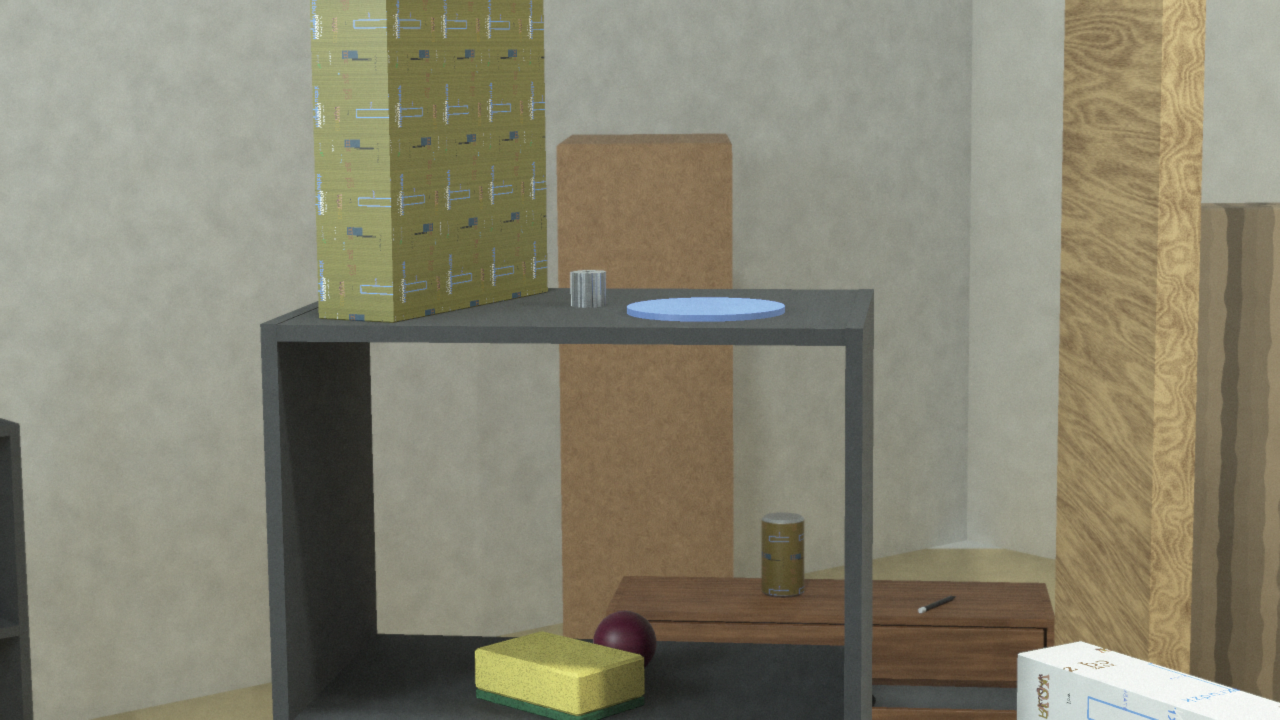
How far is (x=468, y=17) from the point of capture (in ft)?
4.694

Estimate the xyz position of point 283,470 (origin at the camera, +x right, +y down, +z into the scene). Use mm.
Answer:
(-221, 69, 1388)

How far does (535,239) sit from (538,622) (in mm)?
3720

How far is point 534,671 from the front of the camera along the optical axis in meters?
1.416

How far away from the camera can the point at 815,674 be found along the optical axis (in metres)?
1.506

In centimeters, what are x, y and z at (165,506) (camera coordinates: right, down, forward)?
(-96.4, 29.8, 454.7)

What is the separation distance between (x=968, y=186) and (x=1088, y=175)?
329.1 centimetres

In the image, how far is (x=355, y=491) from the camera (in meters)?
1.560

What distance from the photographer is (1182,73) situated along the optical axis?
2247 mm

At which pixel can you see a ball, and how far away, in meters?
(627, 634), 1.490 meters

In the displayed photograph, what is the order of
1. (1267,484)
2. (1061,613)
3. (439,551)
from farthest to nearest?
1. (439,551)
2. (1267,484)
3. (1061,613)

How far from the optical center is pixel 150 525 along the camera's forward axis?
4.531 metres

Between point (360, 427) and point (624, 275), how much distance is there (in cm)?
269.2

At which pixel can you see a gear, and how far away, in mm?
(588, 288), 1446 mm

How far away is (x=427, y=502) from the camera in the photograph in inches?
194.78

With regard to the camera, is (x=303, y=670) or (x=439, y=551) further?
(x=439, y=551)

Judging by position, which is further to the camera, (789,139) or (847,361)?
(789,139)

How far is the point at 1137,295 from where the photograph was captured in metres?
2.375

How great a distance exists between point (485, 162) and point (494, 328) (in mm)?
153
